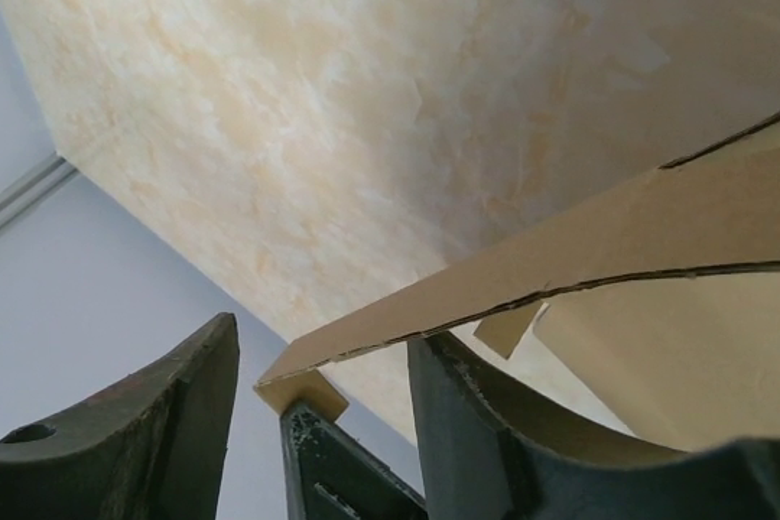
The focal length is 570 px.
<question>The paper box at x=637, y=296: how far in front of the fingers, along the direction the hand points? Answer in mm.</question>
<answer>Around 76 mm</answer>
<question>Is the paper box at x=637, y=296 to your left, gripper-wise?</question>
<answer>Nope</answer>
